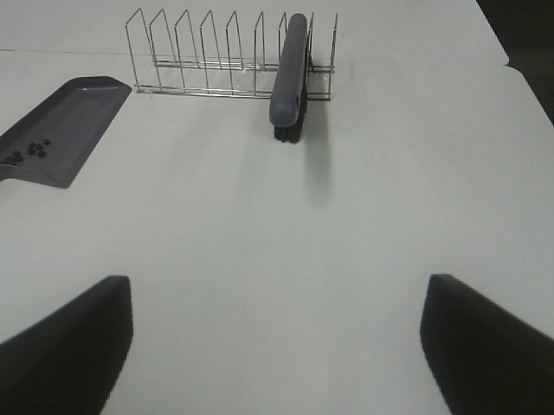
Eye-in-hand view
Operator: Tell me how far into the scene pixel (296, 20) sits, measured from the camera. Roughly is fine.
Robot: 61 centimeters, roughly.
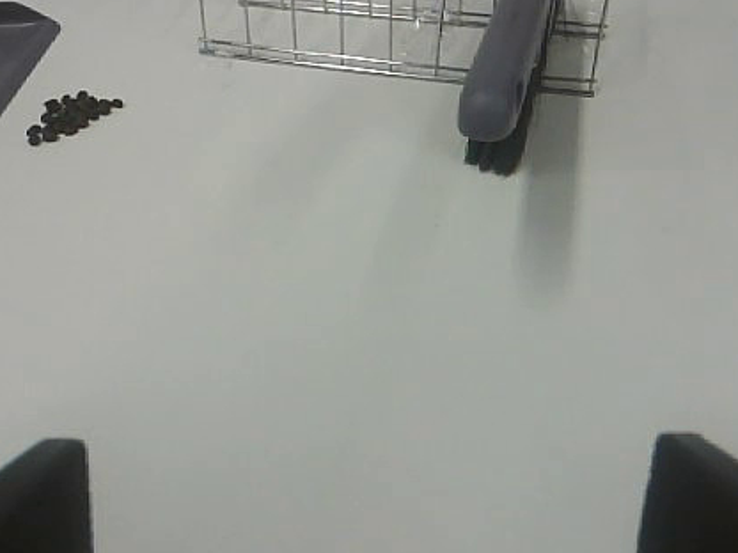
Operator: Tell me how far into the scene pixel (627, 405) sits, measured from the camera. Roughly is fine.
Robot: 44 centimeters, roughly.
